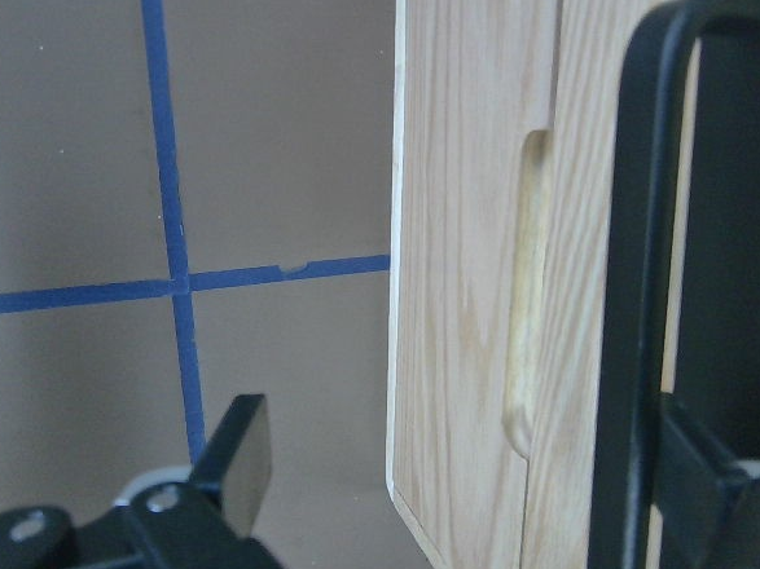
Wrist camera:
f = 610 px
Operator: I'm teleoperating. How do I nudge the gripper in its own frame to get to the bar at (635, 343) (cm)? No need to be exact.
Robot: right: 4cm; up: 3cm; back: 2cm
